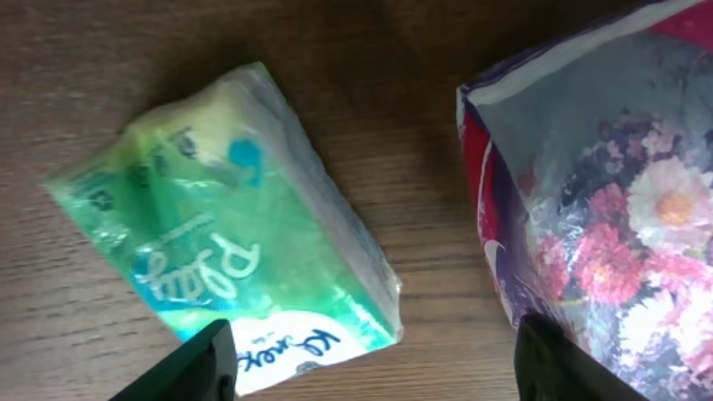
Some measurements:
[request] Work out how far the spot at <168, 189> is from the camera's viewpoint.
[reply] 3.8 inches
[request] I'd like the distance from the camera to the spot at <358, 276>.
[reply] 4.2 inches
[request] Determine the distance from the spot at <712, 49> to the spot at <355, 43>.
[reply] 2.8 inches
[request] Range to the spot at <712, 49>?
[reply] 2.6 inches
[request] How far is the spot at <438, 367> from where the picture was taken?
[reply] 6.3 inches
